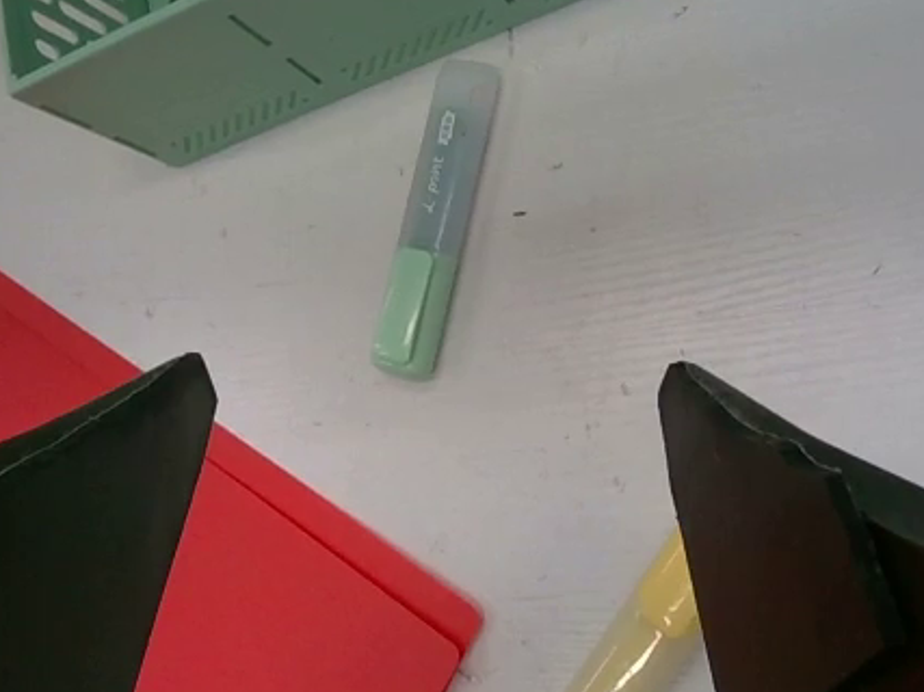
Question: Coming at the yellow highlighter @ (611, 686) from the side opposite the gripper: is that from the left or right in the image?
Answer: right

Question: If you cut out the yellow highlighter @ (611, 686) and the green highlighter @ (433, 221) and pasted them in a row keeping their left-to-right order, which would be leftmost, the green highlighter @ (433, 221) or the yellow highlighter @ (611, 686)?
Answer: the green highlighter

